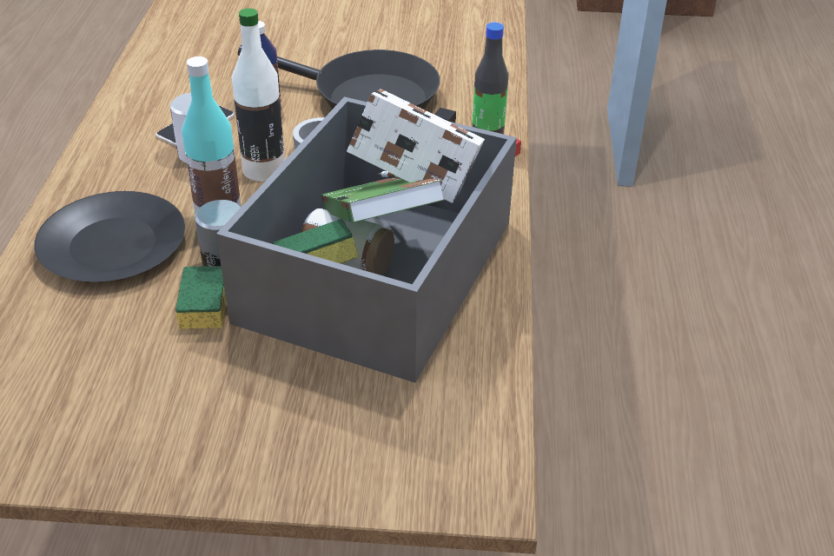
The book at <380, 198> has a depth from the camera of 145 cm.
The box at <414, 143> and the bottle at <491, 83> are 35 cm apart.
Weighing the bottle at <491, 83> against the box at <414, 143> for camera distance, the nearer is the box.
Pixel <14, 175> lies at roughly 316 cm from the camera.
